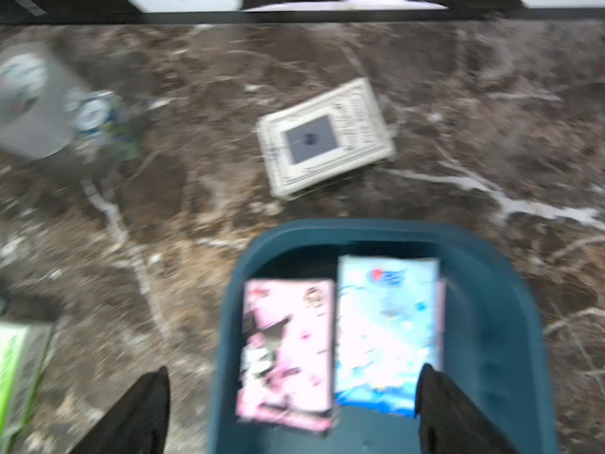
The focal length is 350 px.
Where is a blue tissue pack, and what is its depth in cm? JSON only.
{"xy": [388, 289], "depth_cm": 19.5}
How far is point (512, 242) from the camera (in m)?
0.241
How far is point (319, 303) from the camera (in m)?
0.198
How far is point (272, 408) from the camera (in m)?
0.190
